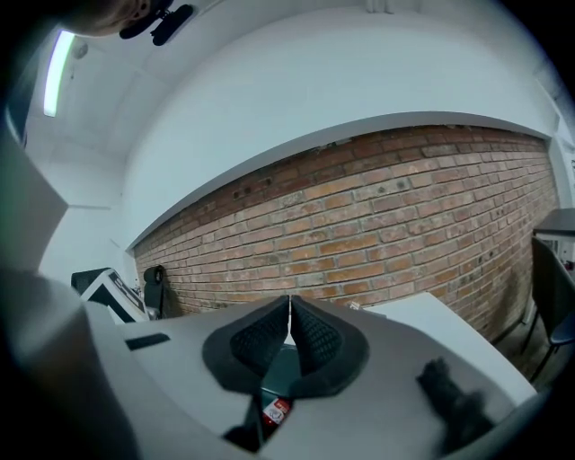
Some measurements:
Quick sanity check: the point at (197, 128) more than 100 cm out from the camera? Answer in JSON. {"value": false}
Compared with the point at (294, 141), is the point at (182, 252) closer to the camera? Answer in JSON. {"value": false}
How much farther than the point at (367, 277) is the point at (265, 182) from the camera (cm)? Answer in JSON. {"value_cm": 13.5}
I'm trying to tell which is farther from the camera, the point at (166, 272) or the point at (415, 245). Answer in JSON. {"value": "point at (166, 272)"}
